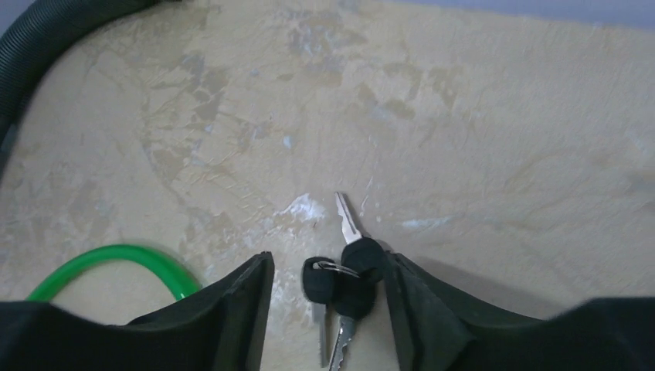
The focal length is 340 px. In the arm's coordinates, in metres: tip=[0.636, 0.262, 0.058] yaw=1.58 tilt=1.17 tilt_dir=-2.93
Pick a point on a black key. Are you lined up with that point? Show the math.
Black key: at (362, 255)
Where the gripper would land if lowered straight down: (351, 255)
Error right in the picture ≈ 0.006 m
Error up in the picture ≈ -0.001 m
Picture right, in the arm's axes = (cos(yaw), sin(yaw)) = (cos(1.58), sin(1.58)) = (-0.009, 1.000)
Picture up, in the arm's axes = (-sin(yaw), cos(yaw)) = (-1.000, -0.009)
Move = error right · picture right + error up · picture up = 0.006 · (-0.009, 1.000) + (-0.001) · (-1.000, -0.009) = (0.001, 0.006) m
New position = tip + move = (0.636, 0.262) + (0.001, 0.006) = (0.637, 0.268) m
Distance to move = √(0.001² + 0.006²) = 0.006 m
Lined up (within 0.02 m)? 0.006 < 0.02, so yes
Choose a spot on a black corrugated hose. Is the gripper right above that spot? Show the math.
Black corrugated hose: at (55, 21)
Where the gripper would land if lowered straight down: (351, 255)
Error right in the picture ≈ -0.331 m
Error up in the picture ≈ 0.264 m
Picture right, in the arm's axes = (cos(yaw), sin(yaw)) = (cos(1.58), sin(1.58)) = (-0.009, 1.000)
Picture up, in the arm's axes = (-sin(yaw), cos(yaw)) = (-1.000, -0.009)
Move = error right · picture right + error up · picture up = -0.331 · (-0.009, 1.000) + 0.264 · (-1.000, -0.009) = (-0.261, -0.333) m
New position = tip + move = (0.636, 0.262) + (-0.261, -0.333) = (0.375, -0.071) m
Distance to move = √((-0.261)² + (-0.333)²) = 0.423 m
Lined up (within 0.02 m)? 0.423 ≥ 0.02, so no
